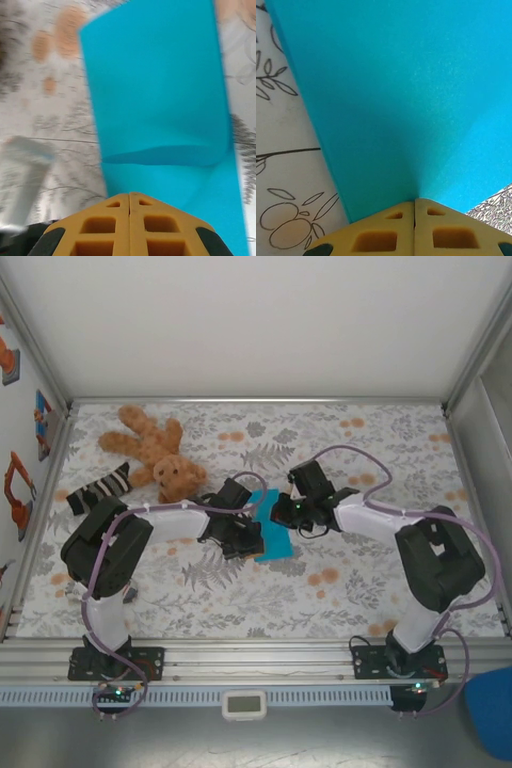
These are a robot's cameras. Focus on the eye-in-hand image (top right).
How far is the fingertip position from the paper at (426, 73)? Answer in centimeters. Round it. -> 5 centimeters
